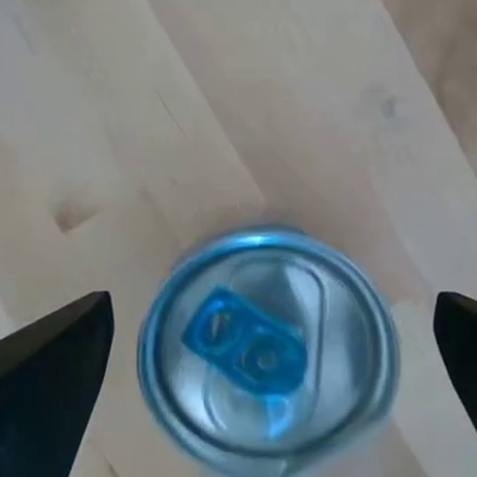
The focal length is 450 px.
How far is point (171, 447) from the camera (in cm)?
23.2
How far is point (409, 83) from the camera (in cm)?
20.8
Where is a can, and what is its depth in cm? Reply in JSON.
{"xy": [269, 358], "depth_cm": 19.9}
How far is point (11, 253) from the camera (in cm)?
22.5
